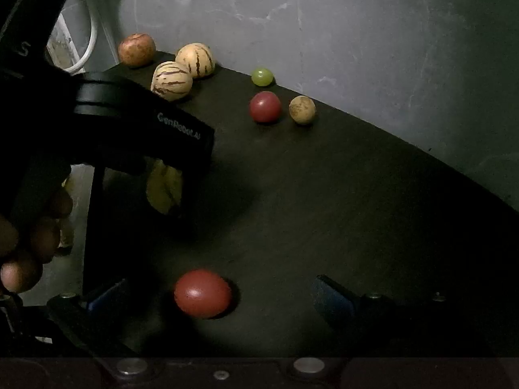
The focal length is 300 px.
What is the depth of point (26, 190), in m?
0.118
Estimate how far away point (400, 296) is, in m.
0.161
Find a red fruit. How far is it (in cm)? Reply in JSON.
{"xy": [204, 294], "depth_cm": 16.1}
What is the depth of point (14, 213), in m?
0.114
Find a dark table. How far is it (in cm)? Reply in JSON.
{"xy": [359, 211], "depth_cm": 20.8}
